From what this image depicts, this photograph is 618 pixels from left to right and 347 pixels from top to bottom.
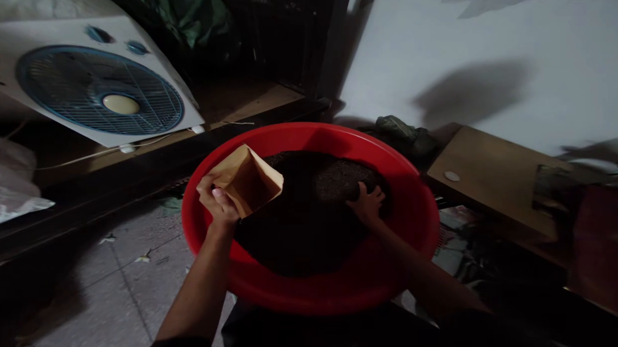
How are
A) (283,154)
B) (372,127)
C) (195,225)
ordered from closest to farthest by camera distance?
(195,225)
(283,154)
(372,127)

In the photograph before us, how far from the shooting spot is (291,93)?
75.2cm

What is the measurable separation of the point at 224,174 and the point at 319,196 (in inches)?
14.57

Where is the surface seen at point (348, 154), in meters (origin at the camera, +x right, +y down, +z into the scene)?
(0.151, -0.102, 0.626)

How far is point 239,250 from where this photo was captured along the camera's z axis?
39.9 cm

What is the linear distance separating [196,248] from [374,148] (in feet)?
1.929

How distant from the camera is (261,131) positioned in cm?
45.7

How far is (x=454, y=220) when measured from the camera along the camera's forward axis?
1182mm

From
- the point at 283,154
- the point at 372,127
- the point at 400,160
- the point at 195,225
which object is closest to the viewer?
the point at 195,225

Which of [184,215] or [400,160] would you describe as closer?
[184,215]

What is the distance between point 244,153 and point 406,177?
45.2 centimetres

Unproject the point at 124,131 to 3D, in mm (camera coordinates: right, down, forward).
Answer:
(-541, -165, 422)

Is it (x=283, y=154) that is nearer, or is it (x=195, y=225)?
(x=195, y=225)

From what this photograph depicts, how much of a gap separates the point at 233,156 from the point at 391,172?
1.530 feet

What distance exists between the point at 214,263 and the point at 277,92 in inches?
34.46

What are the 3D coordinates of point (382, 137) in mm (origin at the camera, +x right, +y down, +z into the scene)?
(426, -281, 946)

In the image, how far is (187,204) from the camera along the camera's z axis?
0.325 metres

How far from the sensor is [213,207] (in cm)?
24.5

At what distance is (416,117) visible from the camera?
84.3cm

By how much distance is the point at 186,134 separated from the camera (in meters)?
0.541

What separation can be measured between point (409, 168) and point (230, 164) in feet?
1.574

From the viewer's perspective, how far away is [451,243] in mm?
1106

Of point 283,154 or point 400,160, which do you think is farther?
point 283,154
